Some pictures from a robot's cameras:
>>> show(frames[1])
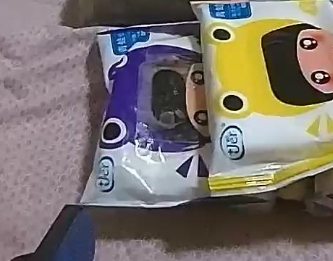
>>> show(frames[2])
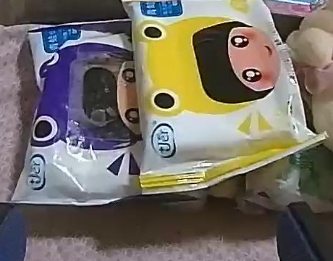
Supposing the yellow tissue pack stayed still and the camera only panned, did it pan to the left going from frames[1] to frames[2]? no
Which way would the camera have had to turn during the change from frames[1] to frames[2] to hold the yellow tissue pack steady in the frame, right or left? left
